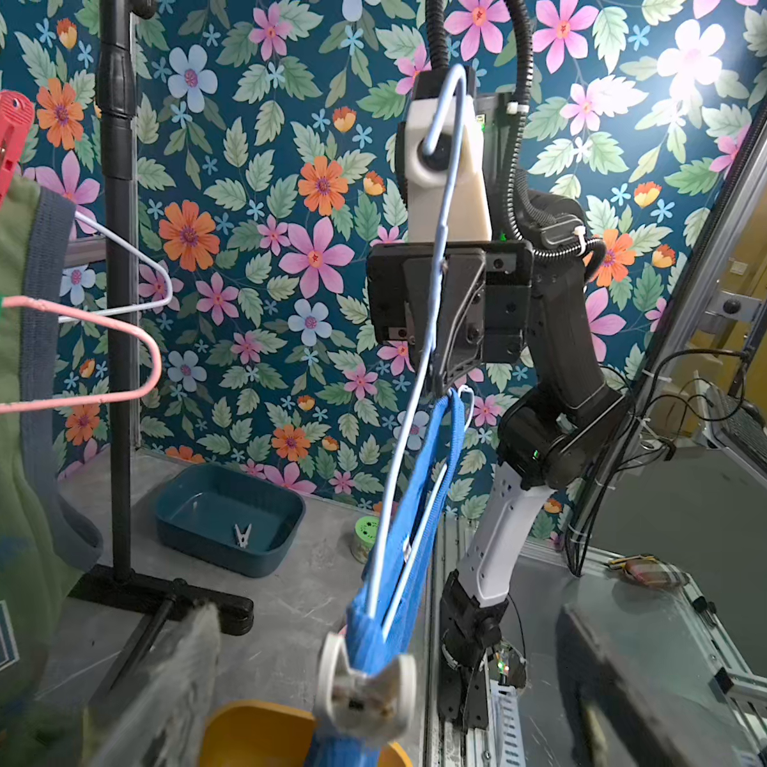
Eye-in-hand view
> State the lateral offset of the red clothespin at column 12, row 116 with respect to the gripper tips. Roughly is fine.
Left 19 centimeters.
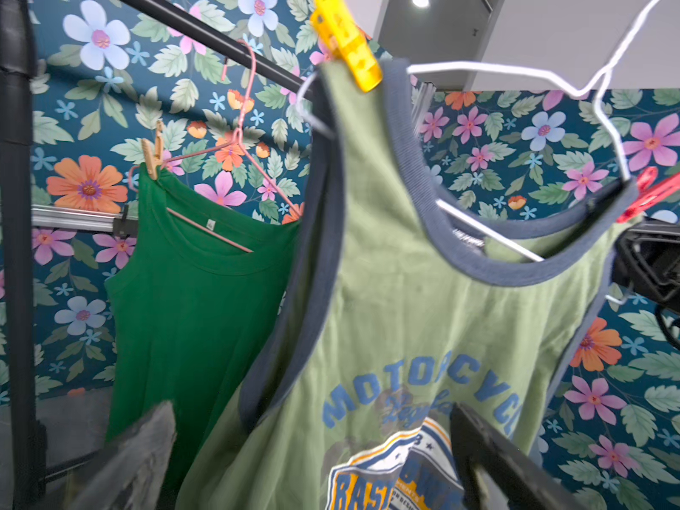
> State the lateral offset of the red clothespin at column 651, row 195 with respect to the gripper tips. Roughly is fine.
Right 29 centimeters.
